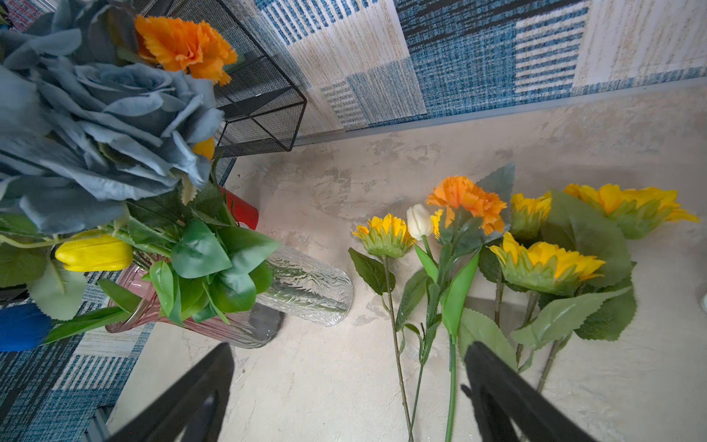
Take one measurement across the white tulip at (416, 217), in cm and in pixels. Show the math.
Actual span ≈ 4.0 cm
Endpoints: (411, 207), (425, 235)
Apparent span = sqrt((425 - 411)^2 + (235 - 207)^2) = 31 px
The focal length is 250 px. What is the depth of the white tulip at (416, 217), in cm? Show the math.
Distance = focal length * actual span / apparent span = 250 * 4.0 / 31 = 32.3 cm
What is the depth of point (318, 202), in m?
0.518
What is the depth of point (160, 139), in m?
0.146
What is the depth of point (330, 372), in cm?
35.7
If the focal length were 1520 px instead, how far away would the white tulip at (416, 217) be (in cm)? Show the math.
Distance = focal length * actual span / apparent span = 1520 * 4.0 / 31 = 196.1 cm
